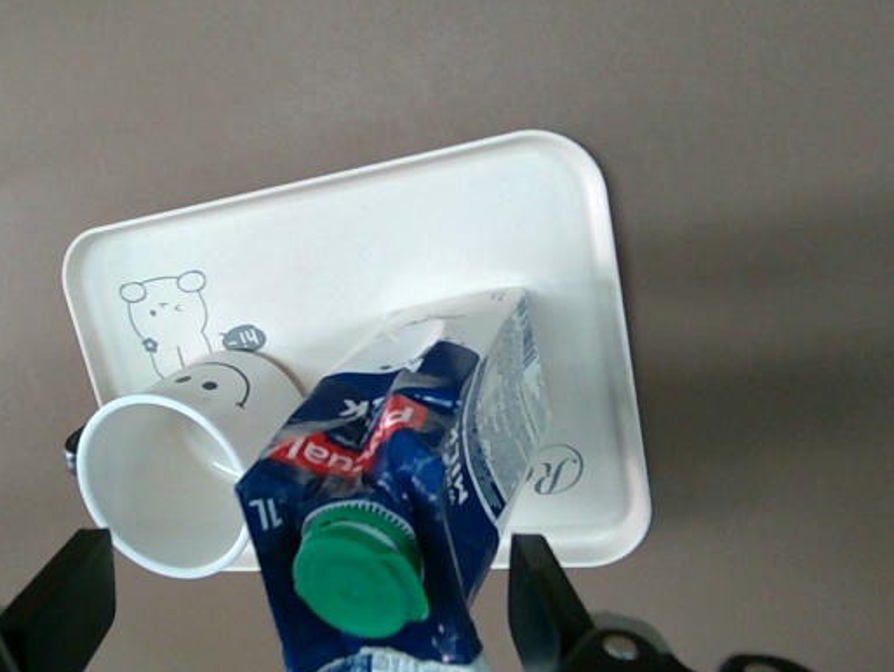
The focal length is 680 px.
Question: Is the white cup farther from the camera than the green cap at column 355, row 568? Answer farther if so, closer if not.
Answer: Farther.

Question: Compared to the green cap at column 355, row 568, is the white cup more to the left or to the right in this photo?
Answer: Left.

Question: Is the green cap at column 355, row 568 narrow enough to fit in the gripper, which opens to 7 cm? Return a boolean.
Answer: True

